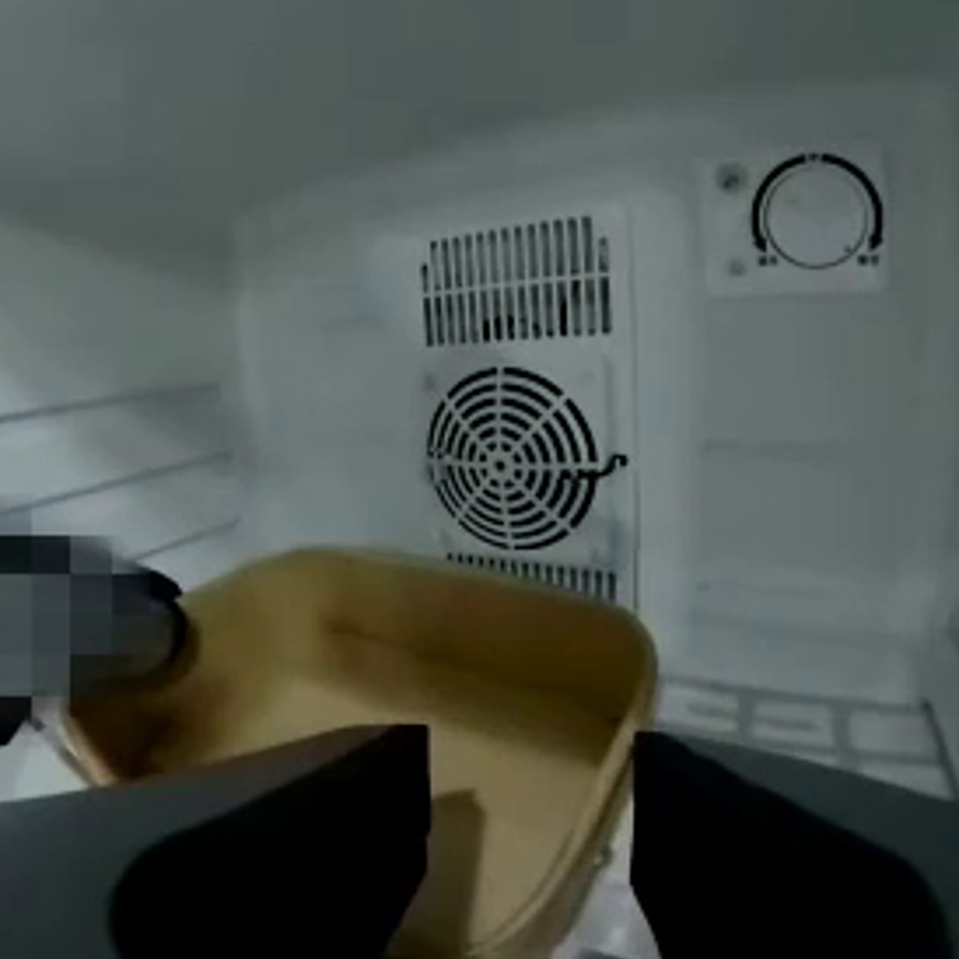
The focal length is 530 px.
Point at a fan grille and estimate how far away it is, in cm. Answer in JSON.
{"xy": [519, 467], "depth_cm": 21.9}
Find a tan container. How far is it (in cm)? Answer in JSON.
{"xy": [526, 684], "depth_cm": 15.0}
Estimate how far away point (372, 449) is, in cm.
26.6
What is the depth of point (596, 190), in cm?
18.9
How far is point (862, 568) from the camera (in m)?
0.18
